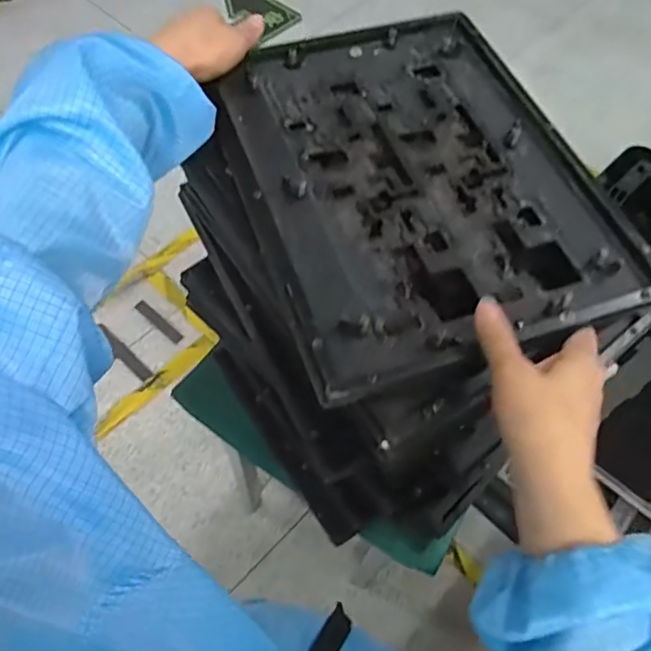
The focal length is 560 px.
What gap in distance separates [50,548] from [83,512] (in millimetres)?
21

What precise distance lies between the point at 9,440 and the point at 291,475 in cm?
44.9

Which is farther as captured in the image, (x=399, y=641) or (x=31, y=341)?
(x=399, y=641)

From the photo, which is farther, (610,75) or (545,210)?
(610,75)

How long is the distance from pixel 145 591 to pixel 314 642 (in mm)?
290

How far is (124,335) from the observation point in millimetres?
1365

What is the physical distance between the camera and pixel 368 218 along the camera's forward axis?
445mm

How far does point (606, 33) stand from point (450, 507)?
1.971 metres

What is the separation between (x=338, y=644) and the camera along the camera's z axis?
1.645ft

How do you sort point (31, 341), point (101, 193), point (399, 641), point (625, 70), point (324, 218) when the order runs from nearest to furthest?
point (31, 341) < point (101, 193) < point (324, 218) < point (399, 641) < point (625, 70)

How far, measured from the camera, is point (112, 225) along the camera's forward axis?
1.121ft

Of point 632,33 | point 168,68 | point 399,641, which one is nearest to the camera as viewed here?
point 168,68

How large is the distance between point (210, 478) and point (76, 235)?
97.3cm

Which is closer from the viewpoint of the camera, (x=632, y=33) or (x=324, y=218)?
(x=324, y=218)

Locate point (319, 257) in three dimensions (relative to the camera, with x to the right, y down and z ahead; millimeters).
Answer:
(-5, -51, 423)

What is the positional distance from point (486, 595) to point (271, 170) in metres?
0.338

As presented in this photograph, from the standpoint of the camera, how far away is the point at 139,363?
1301 millimetres

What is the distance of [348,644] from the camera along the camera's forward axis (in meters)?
0.516

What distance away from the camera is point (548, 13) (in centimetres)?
204.2

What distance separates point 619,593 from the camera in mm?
259

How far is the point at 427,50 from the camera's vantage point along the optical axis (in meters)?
0.548

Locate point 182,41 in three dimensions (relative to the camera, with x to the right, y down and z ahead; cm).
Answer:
(-11.0, -21.8, 43.0)

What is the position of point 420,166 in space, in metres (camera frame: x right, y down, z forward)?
(0.079, -0.132, 0.476)
